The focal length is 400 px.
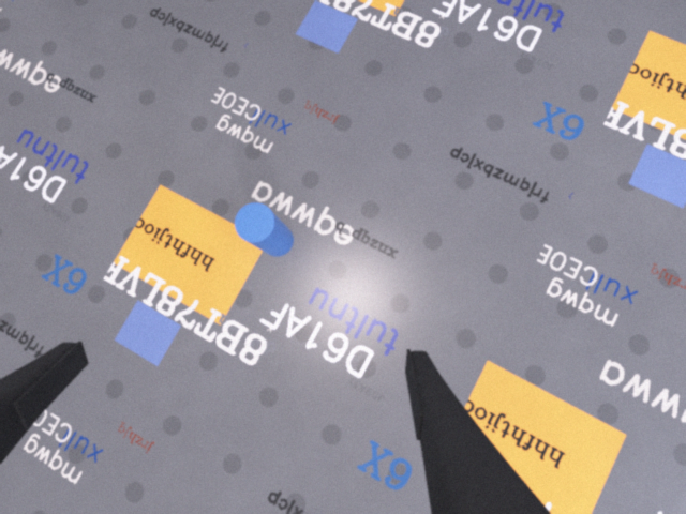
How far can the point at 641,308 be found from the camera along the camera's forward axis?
0.241 meters

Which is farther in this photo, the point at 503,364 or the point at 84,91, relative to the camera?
the point at 84,91

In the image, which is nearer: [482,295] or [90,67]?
[482,295]

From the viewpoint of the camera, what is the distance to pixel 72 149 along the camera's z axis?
285 mm

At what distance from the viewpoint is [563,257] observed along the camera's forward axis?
249 mm

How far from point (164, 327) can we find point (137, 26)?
0.224m

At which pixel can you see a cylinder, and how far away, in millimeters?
(264, 229), 212 millimeters

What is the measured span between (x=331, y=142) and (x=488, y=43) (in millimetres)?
128

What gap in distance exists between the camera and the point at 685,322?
0.238 m

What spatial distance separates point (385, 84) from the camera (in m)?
0.275

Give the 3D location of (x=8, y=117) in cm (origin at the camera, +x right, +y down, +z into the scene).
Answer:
(-24.7, -10.3, 29.3)

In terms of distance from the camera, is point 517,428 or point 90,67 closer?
point 517,428

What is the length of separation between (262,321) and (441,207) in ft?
0.453

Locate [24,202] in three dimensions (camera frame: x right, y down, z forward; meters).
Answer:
(-0.226, -0.038, 0.282)

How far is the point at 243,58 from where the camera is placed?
11.24 inches

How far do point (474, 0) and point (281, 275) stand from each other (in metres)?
0.234

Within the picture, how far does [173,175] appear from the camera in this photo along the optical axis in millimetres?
276

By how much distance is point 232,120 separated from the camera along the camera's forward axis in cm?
27.9
